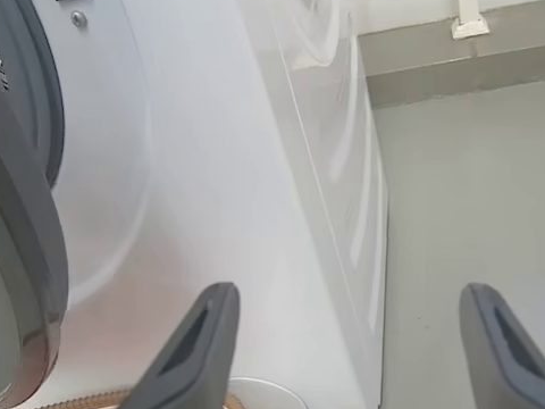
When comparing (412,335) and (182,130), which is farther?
(412,335)

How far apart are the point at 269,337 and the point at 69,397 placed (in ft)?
0.716

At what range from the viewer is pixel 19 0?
0.320 m

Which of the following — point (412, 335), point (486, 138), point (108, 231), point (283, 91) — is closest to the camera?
point (283, 91)

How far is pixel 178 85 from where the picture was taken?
312 millimetres

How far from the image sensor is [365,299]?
0.486 meters

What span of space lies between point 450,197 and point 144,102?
1.875ft

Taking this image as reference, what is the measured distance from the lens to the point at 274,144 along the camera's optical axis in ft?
1.059

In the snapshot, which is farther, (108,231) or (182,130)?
(108,231)

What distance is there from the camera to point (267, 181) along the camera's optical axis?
0.338 m

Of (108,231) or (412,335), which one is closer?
(108,231)

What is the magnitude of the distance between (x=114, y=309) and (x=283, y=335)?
0.429 feet

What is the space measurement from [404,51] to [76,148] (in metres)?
0.797

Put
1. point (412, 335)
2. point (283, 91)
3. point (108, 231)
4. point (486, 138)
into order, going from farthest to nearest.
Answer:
point (486, 138) > point (412, 335) > point (108, 231) > point (283, 91)

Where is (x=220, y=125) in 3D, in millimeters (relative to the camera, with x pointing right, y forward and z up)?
(-29, 321, 45)

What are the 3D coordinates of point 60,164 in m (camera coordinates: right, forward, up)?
(-0.141, 0.388, 0.027)

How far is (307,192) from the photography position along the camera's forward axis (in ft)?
1.172

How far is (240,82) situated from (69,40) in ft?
0.345

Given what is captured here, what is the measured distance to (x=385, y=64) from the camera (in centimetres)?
101.4

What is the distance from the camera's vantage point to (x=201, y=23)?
289 mm

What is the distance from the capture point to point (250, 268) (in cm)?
38.5

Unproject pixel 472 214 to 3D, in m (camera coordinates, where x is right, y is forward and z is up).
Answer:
(0.278, 0.746, -0.014)

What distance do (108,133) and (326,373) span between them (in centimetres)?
24.3
